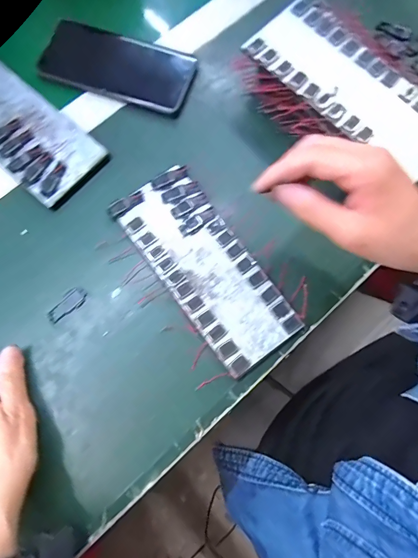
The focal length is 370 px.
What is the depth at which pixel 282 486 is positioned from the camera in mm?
381

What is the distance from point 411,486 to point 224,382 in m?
0.16

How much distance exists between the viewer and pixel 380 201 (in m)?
0.24

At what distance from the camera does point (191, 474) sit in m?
0.96

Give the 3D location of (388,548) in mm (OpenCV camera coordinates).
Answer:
(103, 154, 213)

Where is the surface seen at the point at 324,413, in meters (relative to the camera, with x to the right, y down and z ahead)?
(0.131, 0.153, 0.422)

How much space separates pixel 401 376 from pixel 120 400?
284mm

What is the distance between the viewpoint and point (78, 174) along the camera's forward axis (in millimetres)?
370

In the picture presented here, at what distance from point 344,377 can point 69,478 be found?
0.985 ft

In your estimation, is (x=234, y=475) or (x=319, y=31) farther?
(x=234, y=475)

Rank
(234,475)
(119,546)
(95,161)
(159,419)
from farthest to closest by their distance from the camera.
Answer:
(119,546)
(234,475)
(95,161)
(159,419)

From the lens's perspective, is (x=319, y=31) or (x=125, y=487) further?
(x=319, y=31)

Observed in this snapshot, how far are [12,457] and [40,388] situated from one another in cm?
6.3

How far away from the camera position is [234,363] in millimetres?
332

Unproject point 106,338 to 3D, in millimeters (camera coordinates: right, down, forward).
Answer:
(-94, 54, 341)

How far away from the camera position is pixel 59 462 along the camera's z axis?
317 mm

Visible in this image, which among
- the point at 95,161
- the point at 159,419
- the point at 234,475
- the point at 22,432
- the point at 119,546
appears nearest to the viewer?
the point at 22,432

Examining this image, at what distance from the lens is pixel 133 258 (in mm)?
357

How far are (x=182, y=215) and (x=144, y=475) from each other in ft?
0.77

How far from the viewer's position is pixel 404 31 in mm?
416

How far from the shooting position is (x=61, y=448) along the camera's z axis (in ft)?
1.05

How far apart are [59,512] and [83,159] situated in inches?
12.51

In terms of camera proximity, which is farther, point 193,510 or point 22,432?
point 193,510
